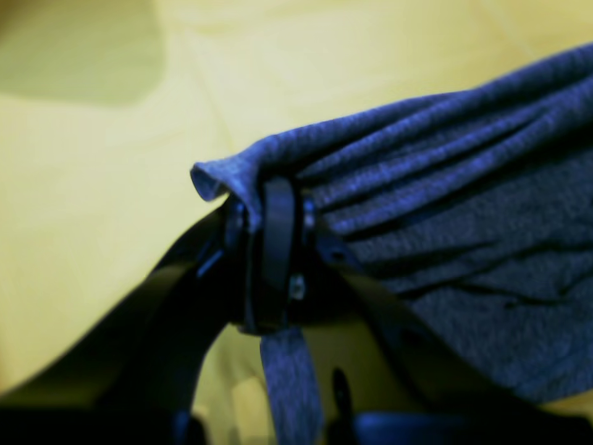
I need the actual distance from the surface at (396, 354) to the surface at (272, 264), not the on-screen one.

4.7cm.

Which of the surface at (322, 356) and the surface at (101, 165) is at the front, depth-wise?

The surface at (322, 356).

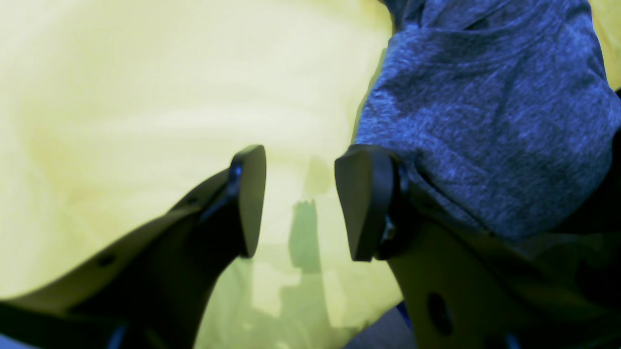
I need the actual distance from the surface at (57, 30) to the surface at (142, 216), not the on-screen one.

12.6cm.

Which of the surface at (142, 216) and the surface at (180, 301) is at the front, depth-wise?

The surface at (180, 301).

